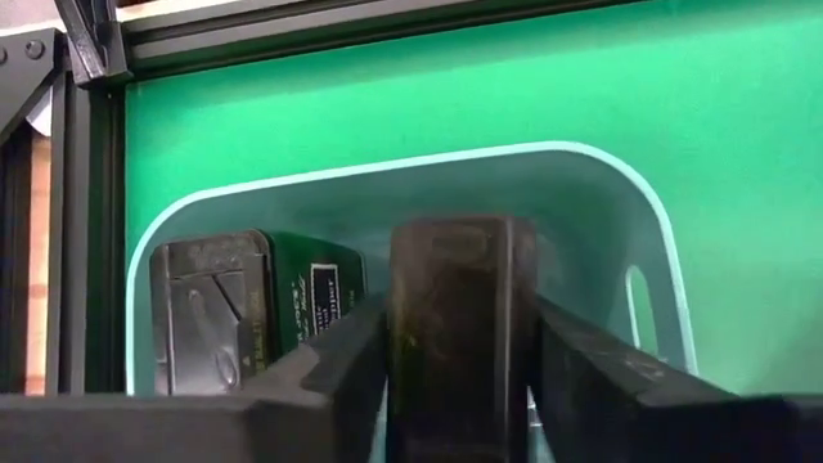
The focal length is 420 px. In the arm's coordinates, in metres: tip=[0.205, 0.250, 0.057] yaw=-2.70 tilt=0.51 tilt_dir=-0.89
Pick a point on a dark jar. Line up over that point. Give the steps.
Dark jar: at (459, 320)
Spot straight below the gripper: (453, 308)
Offset right in the picture ≈ 0.003 m
Offset up in the picture ≈ -0.001 m
Picture right, in the arm's axes = (cos(yaw), sin(yaw)) = (cos(-2.70), sin(-2.70)) = (-0.904, -0.427)
Picture up, in the arm's axes = (-sin(yaw), cos(yaw)) = (0.427, -0.904)
Move = offset right × picture right + offset up × picture up = 0.003 × (-0.904, -0.427) + (-0.001) × (0.427, -0.904) = (-0.003, 0.000) m
Target = tip + move = (0.205, 0.250) + (-0.003, 0.000) = (0.202, 0.250) m
Distance to move = √((-0.003)² + 0.000²) = 0.003 m
Lined up to begin with (within 0.02 m)? 0.003 < 0.02, so yes
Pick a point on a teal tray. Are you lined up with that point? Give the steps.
Teal tray: at (385, 169)
Spot straight below the gripper: (453, 308)
Offset right in the picture ≈ -0.018 m
Offset up in the picture ≈ 0.039 m
Picture right, in the arm's axes = (cos(yaw), sin(yaw)) = (cos(-2.70), sin(-2.70)) = (-0.904, -0.427)
Picture up, in the arm's axes = (-sin(yaw), cos(yaw)) = (0.427, -0.904)
Move = offset right × picture right + offset up × picture up = -0.018 × (-0.904, -0.427) + 0.039 × (0.427, -0.904) = (0.033, -0.028) m
Target = tip + move = (0.205, 0.250) + (0.033, -0.028) = (0.238, 0.222) m
Distance to move = √(0.033² + (-0.028)²) = 0.043 m
Lined up (within 0.02 m)? 0.043 ≥ 0.02, so no
